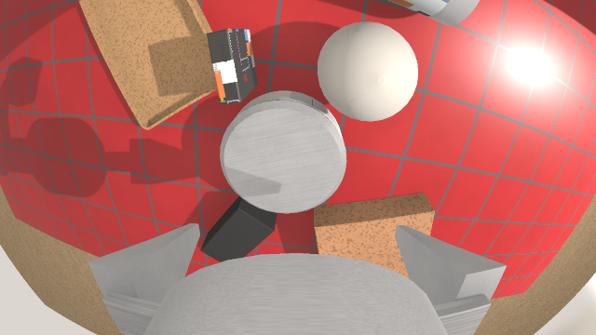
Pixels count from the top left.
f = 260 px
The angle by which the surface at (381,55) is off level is 23°.
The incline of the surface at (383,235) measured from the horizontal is 0°.
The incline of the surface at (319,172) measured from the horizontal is 0°.
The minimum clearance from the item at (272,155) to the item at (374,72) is 8 millimeters.
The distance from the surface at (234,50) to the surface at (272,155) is 69 millimeters.
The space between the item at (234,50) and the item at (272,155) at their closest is 8 millimeters.
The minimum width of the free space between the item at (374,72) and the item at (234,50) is 42 millimeters.
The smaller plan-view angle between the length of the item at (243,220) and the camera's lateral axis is 50°.
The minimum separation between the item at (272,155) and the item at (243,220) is 13 millimeters.
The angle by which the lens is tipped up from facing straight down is 29°.
